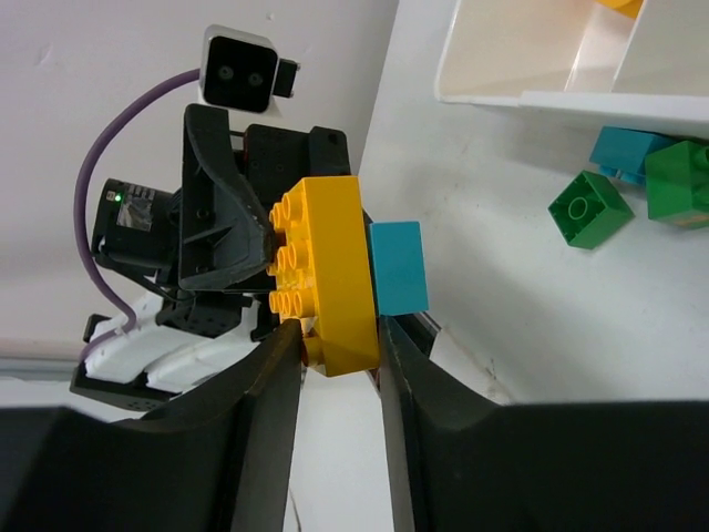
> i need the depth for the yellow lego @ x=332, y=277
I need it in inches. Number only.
5.4
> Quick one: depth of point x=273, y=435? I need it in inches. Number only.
3.5
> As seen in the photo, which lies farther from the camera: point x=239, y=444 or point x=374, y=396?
point x=374, y=396
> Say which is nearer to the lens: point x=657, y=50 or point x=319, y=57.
point x=657, y=50
